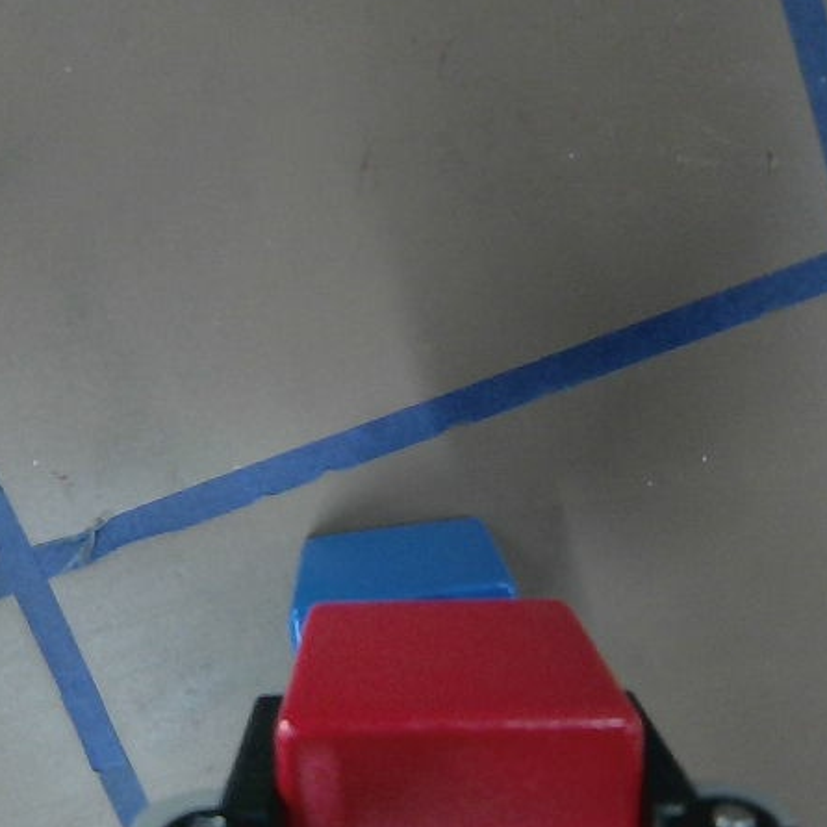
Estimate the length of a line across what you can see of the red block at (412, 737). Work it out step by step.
Real span ≈ 5.0 cm
Opposite edges: (277, 737), (640, 737)
Span in the image = 640 - 277 = 363 px
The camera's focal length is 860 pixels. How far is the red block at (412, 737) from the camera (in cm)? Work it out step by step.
Distance from the camera = focal length * real span / span in the image = 860 * 5.0 / 363 = 11.8 cm
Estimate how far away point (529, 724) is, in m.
0.12
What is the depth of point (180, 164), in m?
0.21
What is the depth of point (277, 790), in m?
0.12
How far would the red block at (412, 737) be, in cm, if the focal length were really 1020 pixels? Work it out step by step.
Distance from the camera = focal length * real span / span in the image = 1020 * 5.0 / 363 = 14.0 cm
